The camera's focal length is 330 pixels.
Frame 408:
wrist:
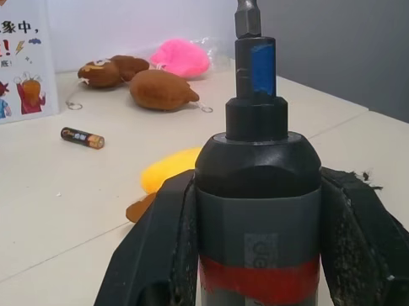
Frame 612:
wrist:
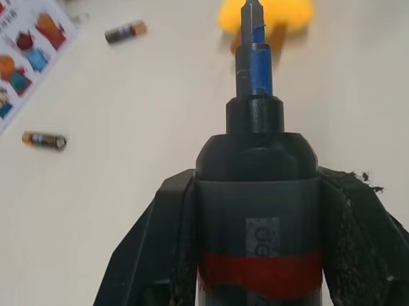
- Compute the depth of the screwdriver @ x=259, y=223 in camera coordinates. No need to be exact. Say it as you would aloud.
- Seventy-eight millimetres
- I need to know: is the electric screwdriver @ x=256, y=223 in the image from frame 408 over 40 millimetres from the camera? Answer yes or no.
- Yes
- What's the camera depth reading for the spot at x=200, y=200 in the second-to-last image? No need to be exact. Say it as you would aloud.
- Eighty-seven millimetres
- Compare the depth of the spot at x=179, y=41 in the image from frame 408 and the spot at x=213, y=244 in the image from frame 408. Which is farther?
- The spot at x=179, y=41 in the image from frame 408
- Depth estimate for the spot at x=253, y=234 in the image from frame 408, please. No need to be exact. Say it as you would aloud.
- Seventy-nine millimetres
